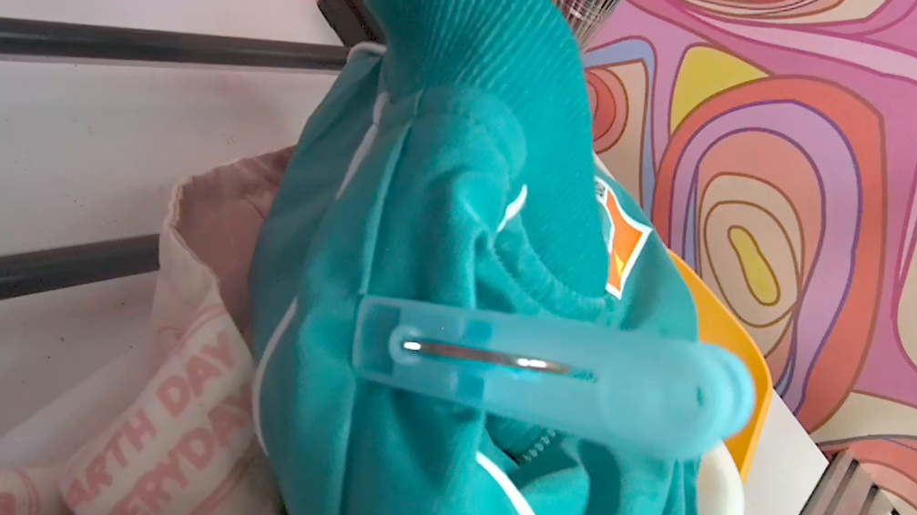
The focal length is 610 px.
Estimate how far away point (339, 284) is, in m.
0.100
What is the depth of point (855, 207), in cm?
63.1
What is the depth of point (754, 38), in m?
0.669
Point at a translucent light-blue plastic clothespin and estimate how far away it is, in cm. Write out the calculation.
Location: (424, 341)
Opposite edges: (354, 345), (752, 411)
Span in the image = √((752 − 354)² + (411 − 345)²) = 403 px
Physical span ≈ 5.4 cm
Distance from the camera = focal length × physical span ÷ span in the image = 610 × 5.4 ÷ 403 = 8.2 cm
